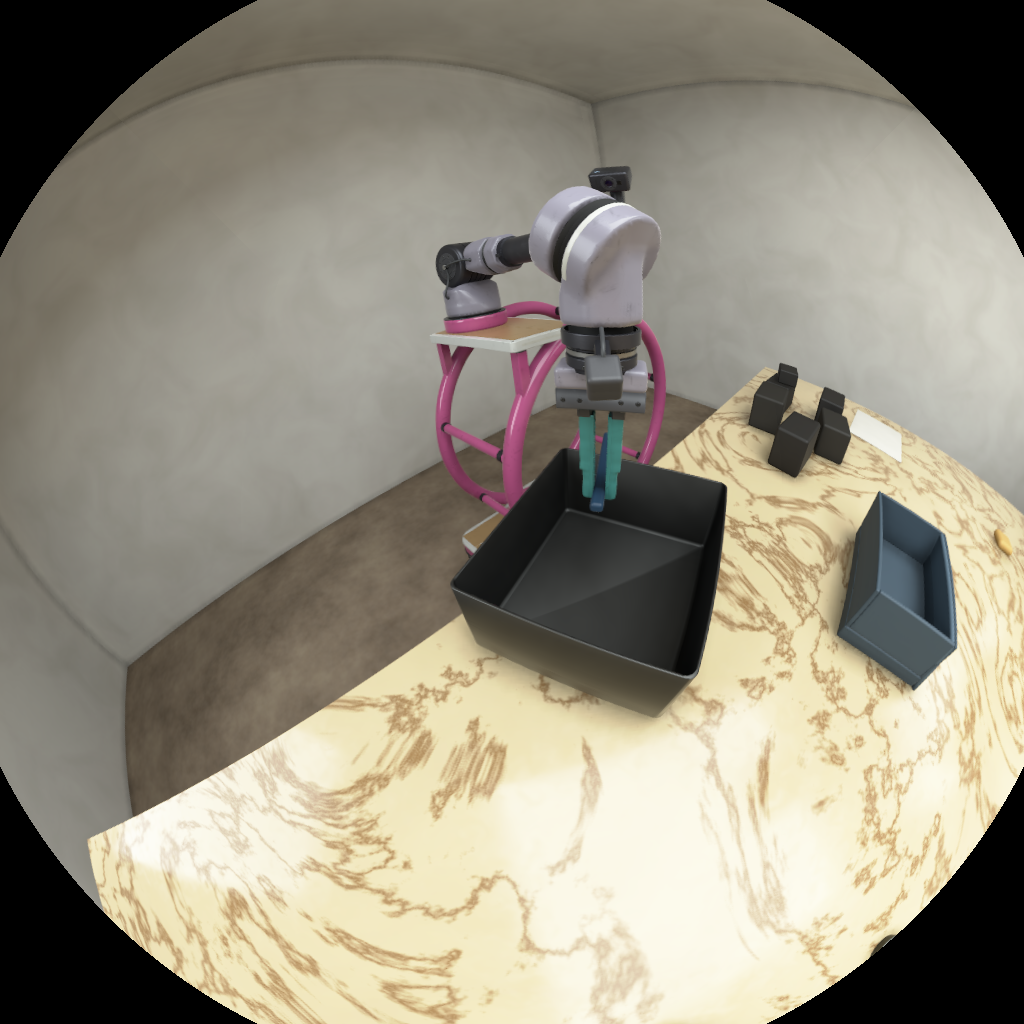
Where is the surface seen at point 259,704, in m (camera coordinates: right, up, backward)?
(-1.088, -0.830, -1.040)

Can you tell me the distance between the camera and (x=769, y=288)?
155.7 centimetres

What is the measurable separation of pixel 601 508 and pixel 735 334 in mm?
2642

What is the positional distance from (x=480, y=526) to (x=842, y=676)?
1324 millimetres

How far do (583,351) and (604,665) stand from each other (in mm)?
290

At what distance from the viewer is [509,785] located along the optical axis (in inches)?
12.25

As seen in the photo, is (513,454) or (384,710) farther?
(513,454)

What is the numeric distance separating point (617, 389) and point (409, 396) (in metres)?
1.944

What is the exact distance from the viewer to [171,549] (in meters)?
1.236

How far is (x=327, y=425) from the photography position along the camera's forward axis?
1.664 metres

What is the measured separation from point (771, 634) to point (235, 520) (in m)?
2.216

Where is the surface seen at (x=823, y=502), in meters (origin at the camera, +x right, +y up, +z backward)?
(0.716, 0.022, -0.564)

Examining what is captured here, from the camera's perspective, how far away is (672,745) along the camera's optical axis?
1.034 ft

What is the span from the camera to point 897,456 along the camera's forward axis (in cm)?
63.5

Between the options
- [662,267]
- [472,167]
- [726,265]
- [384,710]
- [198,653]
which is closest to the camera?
[384,710]

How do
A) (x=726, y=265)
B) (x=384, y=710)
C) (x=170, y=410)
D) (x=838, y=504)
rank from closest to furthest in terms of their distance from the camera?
1. (x=384, y=710)
2. (x=838, y=504)
3. (x=170, y=410)
4. (x=726, y=265)

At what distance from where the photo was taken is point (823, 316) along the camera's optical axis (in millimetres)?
1349

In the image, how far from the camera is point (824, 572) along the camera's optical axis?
0.439 metres

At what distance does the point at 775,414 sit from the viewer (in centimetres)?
75.1

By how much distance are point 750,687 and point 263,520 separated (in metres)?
2.155

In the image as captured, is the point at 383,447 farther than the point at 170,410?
Yes

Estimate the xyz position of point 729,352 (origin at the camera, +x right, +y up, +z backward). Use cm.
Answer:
(168.4, 123.5, -210.2)

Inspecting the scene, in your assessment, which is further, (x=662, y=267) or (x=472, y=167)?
(x=662, y=267)
